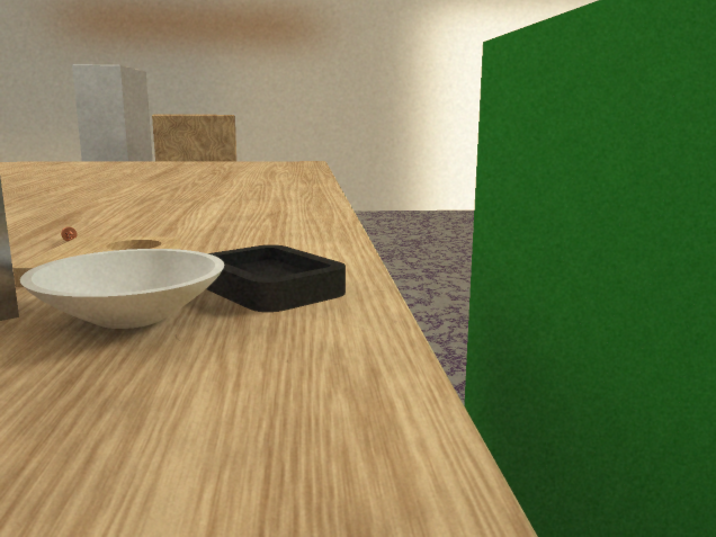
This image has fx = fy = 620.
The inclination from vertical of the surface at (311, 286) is 0 degrees.
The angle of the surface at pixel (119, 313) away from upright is 51 degrees.
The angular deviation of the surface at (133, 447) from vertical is 90 degrees.
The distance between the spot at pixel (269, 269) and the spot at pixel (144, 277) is 7.4 cm.
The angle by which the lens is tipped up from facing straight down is 76 degrees.
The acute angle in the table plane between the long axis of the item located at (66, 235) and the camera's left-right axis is 60 degrees.
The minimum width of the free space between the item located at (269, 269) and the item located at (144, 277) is 1.0 cm.
